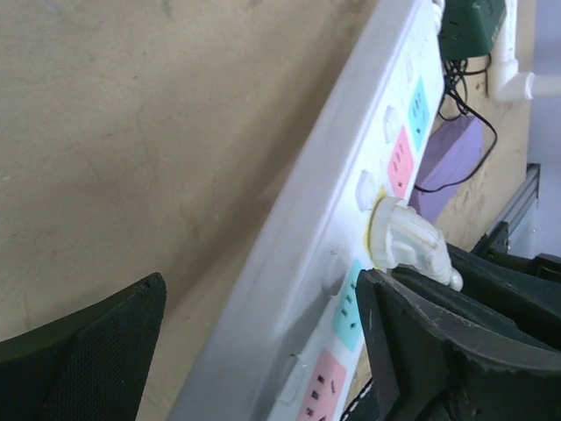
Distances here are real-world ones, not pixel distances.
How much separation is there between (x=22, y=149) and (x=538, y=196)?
0.866m

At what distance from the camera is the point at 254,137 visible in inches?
9.22

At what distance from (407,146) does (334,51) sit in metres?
0.109

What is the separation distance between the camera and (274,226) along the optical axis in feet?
0.473

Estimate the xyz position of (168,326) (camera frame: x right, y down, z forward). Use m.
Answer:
(-0.064, 0.066, 0.214)

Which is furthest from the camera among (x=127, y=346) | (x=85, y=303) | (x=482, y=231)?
(x=482, y=231)

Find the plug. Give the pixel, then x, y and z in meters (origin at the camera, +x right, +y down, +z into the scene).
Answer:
(405, 241), at (0.058, 0.014, 0.174)

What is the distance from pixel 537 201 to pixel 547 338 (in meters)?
0.691

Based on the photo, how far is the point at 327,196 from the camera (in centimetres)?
14.5

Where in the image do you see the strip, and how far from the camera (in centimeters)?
[331, 228], 14.3 centimeters

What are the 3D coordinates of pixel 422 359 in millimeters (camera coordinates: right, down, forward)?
(33, 35, 86)

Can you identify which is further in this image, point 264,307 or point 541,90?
point 541,90

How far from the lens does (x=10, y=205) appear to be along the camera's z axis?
154mm

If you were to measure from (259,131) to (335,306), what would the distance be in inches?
5.02

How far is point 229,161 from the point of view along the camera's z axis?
224 mm

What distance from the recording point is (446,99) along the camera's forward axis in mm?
401

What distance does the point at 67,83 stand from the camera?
161mm

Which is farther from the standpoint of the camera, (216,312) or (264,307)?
(216,312)

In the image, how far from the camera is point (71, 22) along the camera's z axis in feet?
0.518
